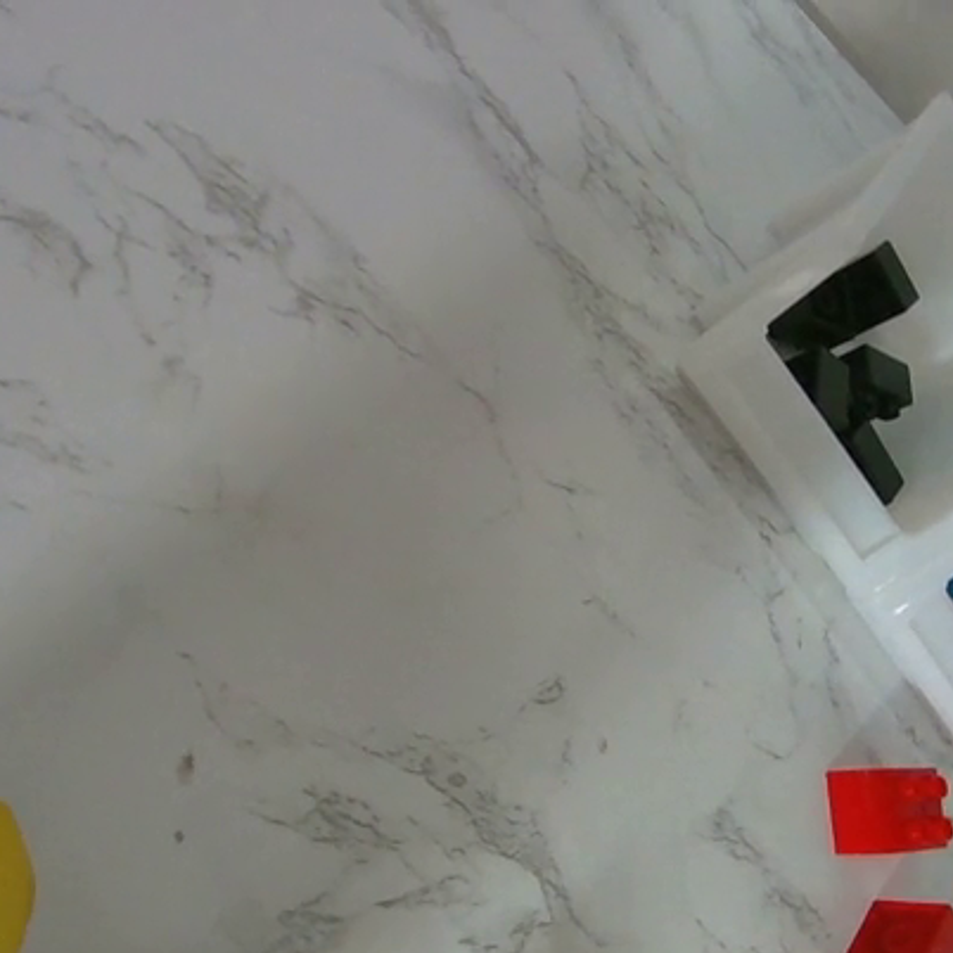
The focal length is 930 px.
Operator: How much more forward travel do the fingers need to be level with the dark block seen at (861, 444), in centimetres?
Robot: Roughly 27.8 centimetres
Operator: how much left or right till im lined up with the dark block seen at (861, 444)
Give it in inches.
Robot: Right 5.7 inches
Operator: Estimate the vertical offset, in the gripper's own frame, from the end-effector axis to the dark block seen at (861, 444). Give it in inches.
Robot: Down 2.6 inches
